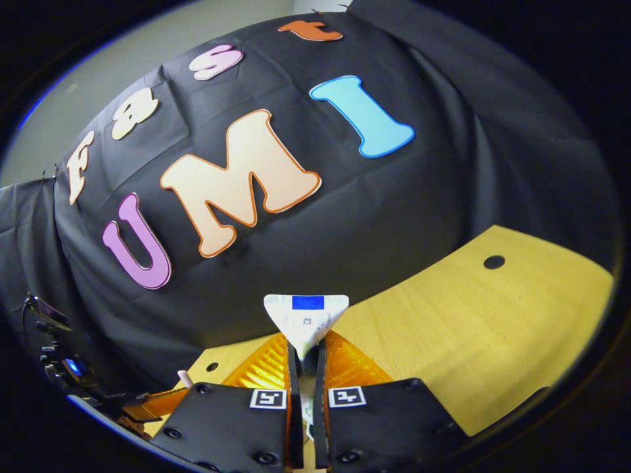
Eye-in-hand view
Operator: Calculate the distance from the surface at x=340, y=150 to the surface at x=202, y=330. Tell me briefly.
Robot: It comes to 27.6 inches.
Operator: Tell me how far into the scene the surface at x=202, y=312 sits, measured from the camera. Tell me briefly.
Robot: The surface at x=202, y=312 sits about 20.7 inches away.
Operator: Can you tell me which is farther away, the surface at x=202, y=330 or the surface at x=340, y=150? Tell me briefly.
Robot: The surface at x=202, y=330 is the farther one.
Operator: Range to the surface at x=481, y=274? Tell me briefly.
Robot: 12.6 inches from the camera.
